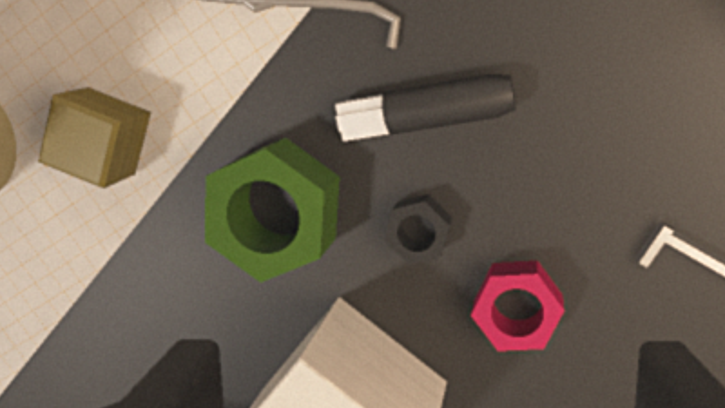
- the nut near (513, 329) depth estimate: 25.2 centimeters
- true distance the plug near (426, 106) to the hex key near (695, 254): 9.6 centimeters
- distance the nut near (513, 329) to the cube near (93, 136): 14.8 centimeters
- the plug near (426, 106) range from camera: 23.3 centimeters
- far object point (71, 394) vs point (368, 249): point (71, 394)
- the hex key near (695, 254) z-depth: 23.5 centimeters
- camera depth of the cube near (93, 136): 24.8 centimeters
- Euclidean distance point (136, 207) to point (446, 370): 12.4 centimeters
